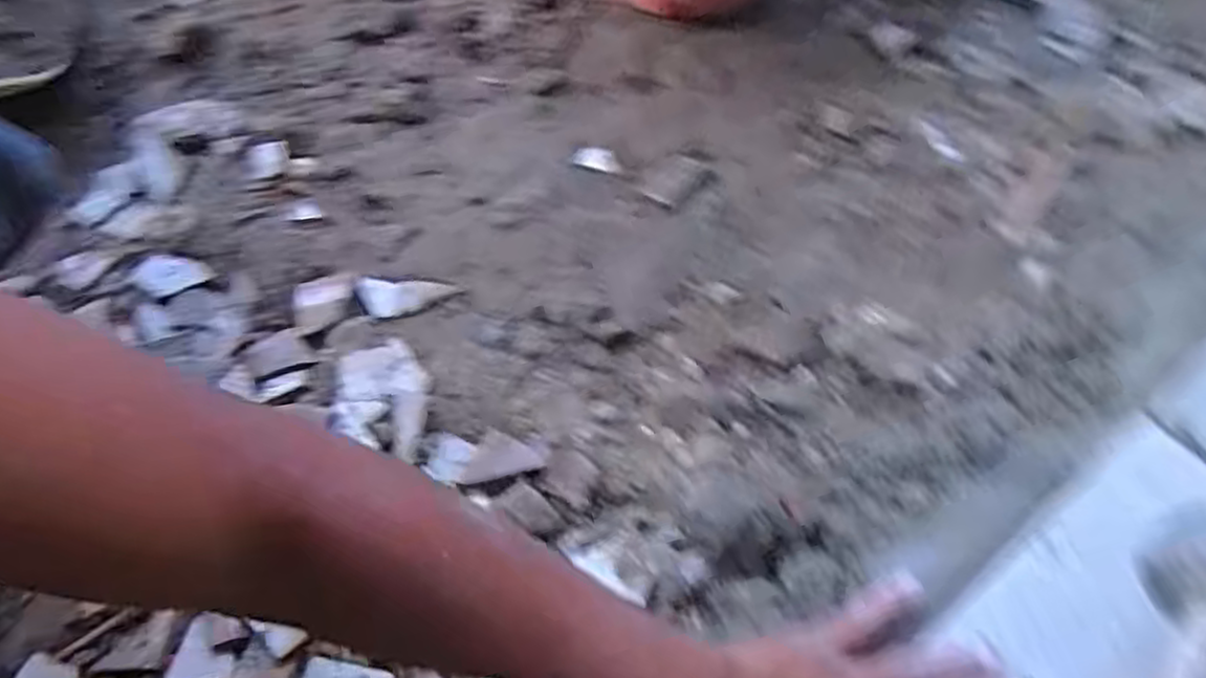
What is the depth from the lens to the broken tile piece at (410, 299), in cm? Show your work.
Edges: (354, 291), (452, 296)
Actual size parallel to the image plane ≈ 8.3 cm
Size in the image = √((452 - 354)² + (296 - 291)²) = 98 px
Focal length ≈ 780 px
Distance = focal length · actual size / size in the image = 780 · 8.3 / 98 = 66.1 cm
